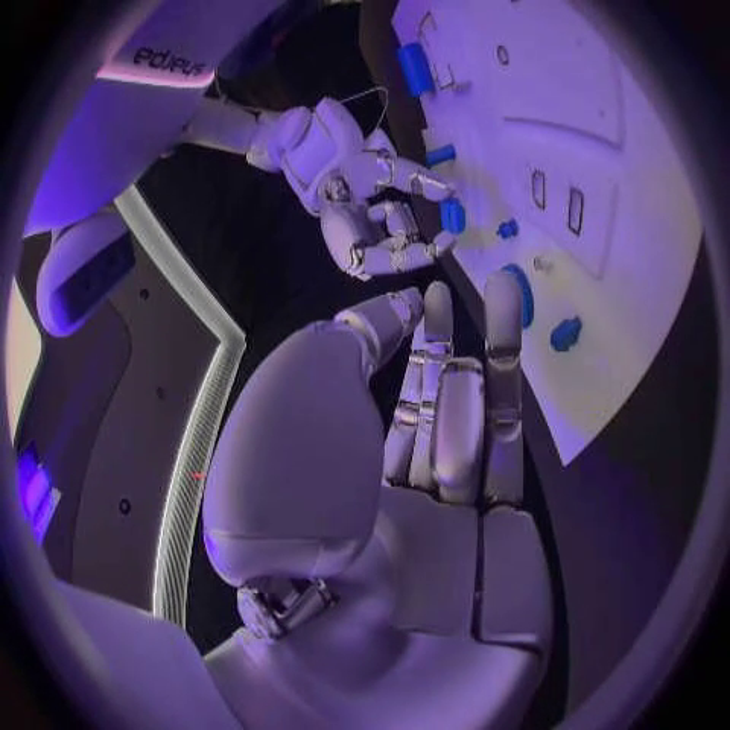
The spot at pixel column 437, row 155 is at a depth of 20 centimeters.
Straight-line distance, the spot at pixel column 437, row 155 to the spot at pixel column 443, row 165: 6 centimeters.
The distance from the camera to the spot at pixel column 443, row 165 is 24 centimeters.
